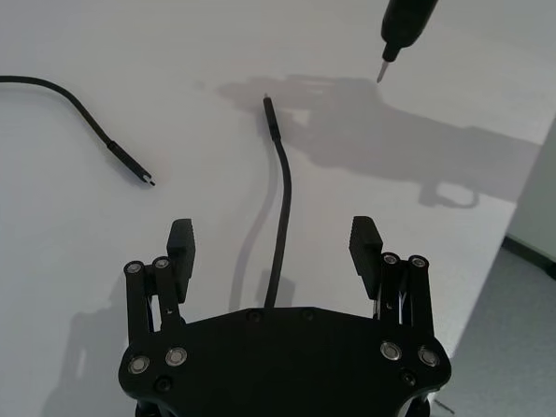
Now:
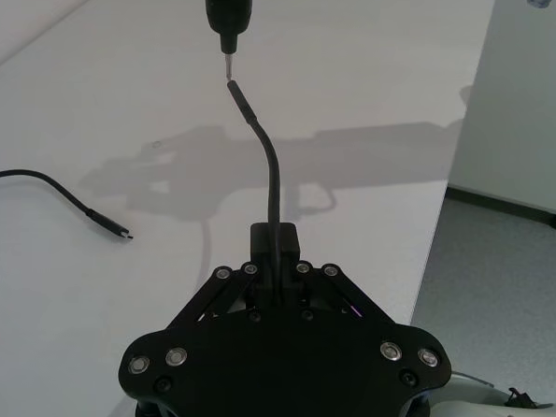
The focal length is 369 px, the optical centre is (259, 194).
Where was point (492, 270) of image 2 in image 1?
[479, 302]
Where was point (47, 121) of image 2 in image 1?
[80, 33]
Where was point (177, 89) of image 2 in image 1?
[229, 34]
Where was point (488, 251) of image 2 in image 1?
hidden
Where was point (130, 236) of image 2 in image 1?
[152, 182]
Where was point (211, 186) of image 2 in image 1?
[251, 148]
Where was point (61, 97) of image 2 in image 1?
[100, 12]
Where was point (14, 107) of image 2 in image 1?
[46, 9]
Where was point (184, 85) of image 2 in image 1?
[237, 32]
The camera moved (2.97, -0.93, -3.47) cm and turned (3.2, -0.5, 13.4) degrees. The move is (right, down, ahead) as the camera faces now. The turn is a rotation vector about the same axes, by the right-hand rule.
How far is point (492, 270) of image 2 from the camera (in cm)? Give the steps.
In image 1: (479, 302)
Lens distortion: small
Without the rotation = (479, 302) rotated by (-3.2, 0.5, -13.4) degrees = (508, 269)
Parallax in x = 508 - 492 = 16 px
Pixels from centre = 508 - 259 = 249 px
Depth = (focal length * move right - pixels from centre * move ahead) / parallax = (369 * 2.97 - 249 * (-3.47)) / 16 = (1095.93 - (-864.03)) / 16 = 1959.96 / 16 = 122.5 cm
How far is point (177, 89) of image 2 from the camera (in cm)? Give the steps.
In image 1: (229, 34)
Lens distortion: small
Without the rotation = (229, 34) rotated by (-3.2, 0.5, -13.4) degrees = (200, 68)
Parallax in x = 200 - 177 = 23 px
Pixels from centre = 200 - 259 = -59 px
Depth = (focal length * move right - pixels from centre * move ahead) / parallax = (369 * 2.97 - (-59) * (-3.47)) / 23 = (1095.93 - 204.73) / 23 = 891.2 / 23 = 38.7 cm
